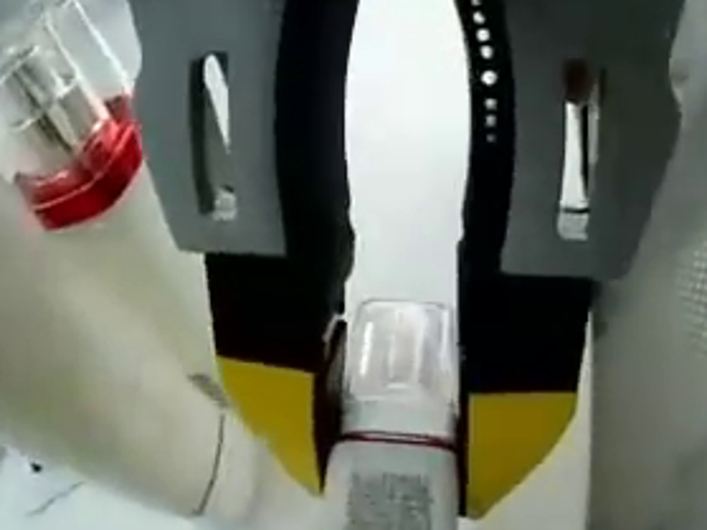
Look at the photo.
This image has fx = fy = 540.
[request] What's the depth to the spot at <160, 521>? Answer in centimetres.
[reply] About 18.9 cm
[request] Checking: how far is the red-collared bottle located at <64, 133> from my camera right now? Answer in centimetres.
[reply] About 11.2 cm
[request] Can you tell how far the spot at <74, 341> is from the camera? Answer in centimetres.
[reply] About 11.0 cm
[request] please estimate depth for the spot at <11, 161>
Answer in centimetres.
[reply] About 11.0 cm
